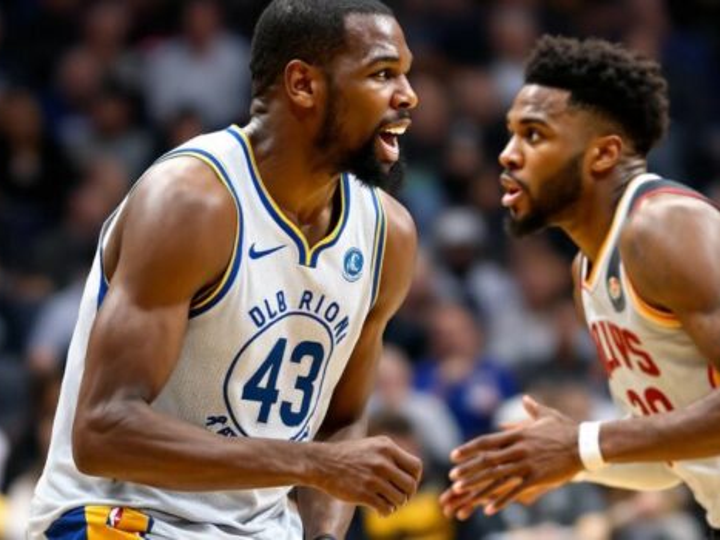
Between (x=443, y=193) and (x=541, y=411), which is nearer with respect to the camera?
(x=541, y=411)

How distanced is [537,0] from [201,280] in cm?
1698

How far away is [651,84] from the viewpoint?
32.7ft

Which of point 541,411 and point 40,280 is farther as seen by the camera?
point 40,280

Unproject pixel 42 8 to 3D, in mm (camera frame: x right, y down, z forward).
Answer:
(-2522, -2075, 24028)

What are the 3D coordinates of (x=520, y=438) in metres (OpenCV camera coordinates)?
(0.45, 0.47, 8.49)

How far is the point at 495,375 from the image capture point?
61.5ft

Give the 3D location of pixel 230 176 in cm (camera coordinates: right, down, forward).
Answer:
(-36, -26, 829)

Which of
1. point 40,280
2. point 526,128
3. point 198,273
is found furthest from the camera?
point 40,280

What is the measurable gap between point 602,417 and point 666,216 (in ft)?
29.0

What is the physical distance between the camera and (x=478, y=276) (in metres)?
20.9

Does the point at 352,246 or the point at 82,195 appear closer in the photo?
the point at 352,246

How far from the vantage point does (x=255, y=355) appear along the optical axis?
8.35 metres

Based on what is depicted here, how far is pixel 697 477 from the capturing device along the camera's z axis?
930cm

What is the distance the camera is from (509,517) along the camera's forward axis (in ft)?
53.0

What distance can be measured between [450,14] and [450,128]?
2181 mm

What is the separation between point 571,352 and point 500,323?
159 centimetres

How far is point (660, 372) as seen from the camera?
9.20 m

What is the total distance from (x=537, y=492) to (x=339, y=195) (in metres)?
1.06

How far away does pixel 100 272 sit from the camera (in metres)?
8.33

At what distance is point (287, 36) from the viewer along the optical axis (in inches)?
336

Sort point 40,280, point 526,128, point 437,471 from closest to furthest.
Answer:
point 526,128
point 437,471
point 40,280

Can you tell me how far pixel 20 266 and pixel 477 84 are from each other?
3.92 meters
